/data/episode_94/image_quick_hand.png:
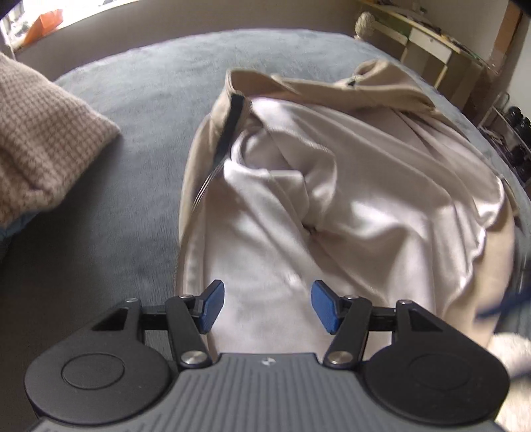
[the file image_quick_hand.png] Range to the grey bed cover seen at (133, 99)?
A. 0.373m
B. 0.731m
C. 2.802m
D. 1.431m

A. 0.373m

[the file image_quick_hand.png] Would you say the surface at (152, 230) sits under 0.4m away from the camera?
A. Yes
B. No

A. Yes

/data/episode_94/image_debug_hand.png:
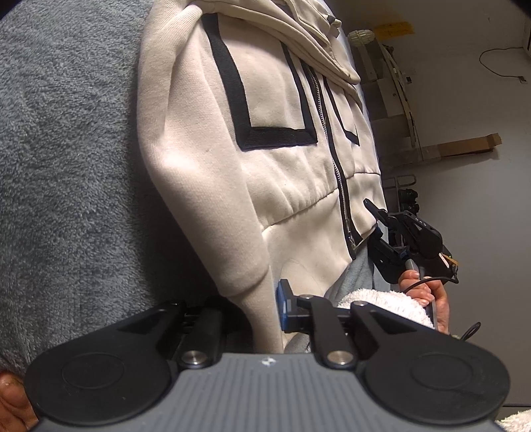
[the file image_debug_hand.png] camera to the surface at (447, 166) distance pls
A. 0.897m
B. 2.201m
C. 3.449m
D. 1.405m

D. 1.405m

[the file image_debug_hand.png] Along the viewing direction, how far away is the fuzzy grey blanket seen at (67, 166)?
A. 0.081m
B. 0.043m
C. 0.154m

A. 0.081m

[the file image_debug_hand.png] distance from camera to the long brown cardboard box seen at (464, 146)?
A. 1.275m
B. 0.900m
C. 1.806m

A. 1.275m

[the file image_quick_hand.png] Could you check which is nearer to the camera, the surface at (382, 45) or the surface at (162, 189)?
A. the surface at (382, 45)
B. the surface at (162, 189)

B. the surface at (162, 189)

